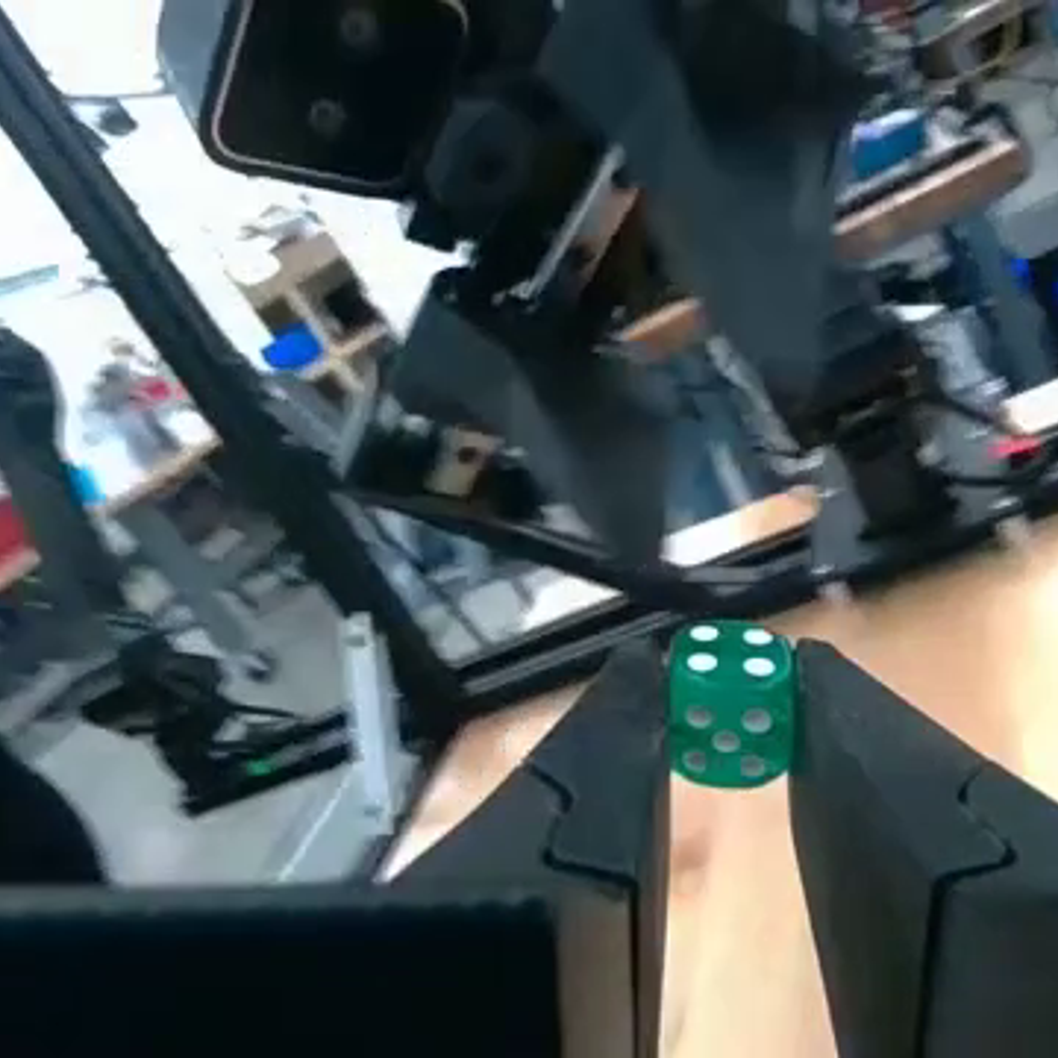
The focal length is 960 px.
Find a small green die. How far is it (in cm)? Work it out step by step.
Pixel: (730, 709)
Opposite edges: (733, 621), (733, 789)
Apparent size = 789 - 621 = 168 px
Real size ≈ 1.8 cm
Distance = focal length * real size / apparent size = 960 * 1.8 / 168 = 10.3 cm
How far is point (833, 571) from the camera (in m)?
0.561
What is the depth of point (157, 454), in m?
3.899
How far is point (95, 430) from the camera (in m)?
3.759
